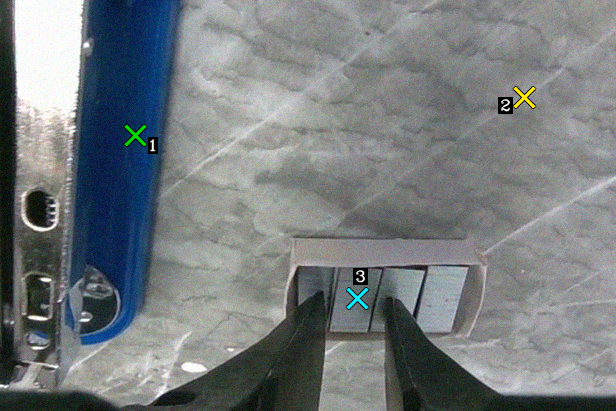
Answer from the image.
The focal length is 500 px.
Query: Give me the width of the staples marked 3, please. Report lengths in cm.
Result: 1.2 cm
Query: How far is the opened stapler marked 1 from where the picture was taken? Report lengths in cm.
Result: 11.6 cm
